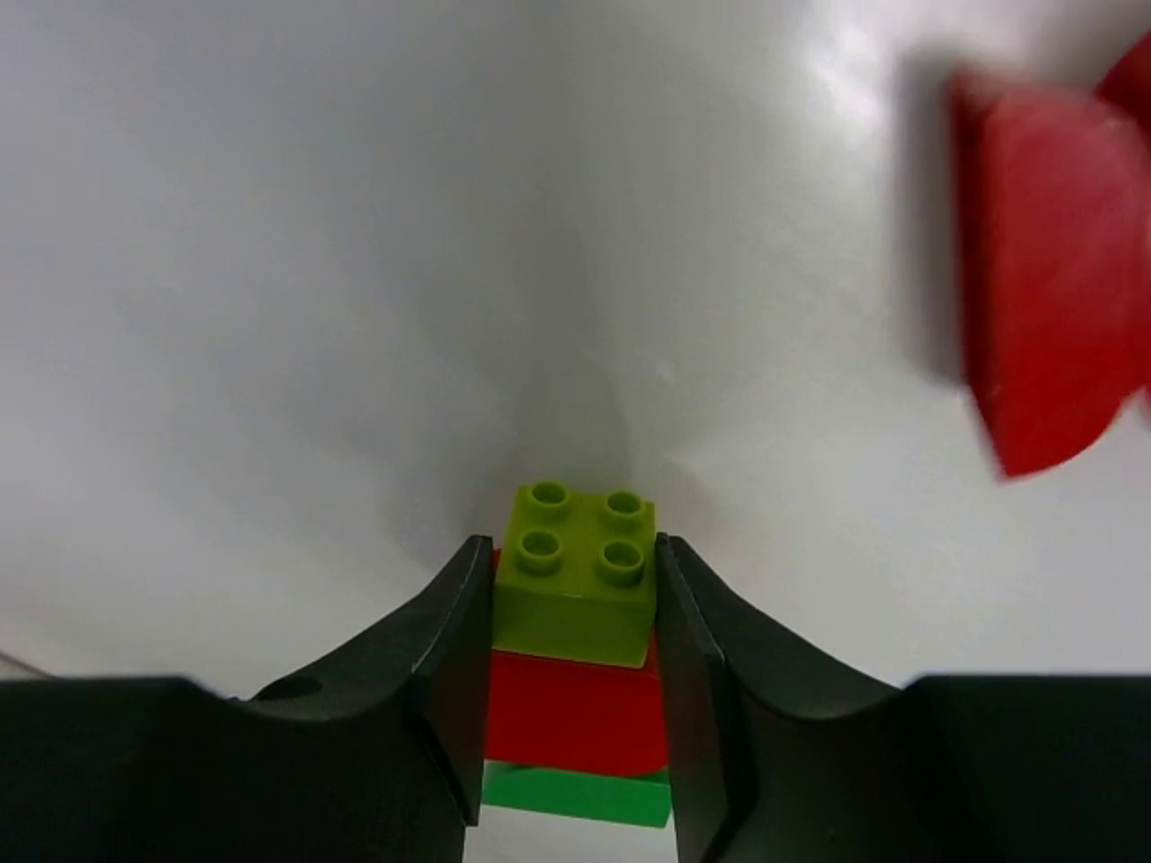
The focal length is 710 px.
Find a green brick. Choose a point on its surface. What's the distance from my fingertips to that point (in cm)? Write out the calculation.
Where the fingertips would meet: pixel (575, 543), depth ≈ 14.9 cm
Green brick: pixel (578, 567), depth ≈ 14.2 cm
Ahead = object depth - fingertip depth = 14.2 - 14.9 = -0.7 cm
Right of the fingertips ≈ 0.1 cm
Down from the fingertips ≈ 0.4 cm
Distance = √(ahead² + right² + down²) = √((-0.7)² + 0.1² + 0.4²) = 0.8 cm
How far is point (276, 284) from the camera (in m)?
0.155
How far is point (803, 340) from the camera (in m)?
0.144
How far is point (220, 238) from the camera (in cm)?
15.0
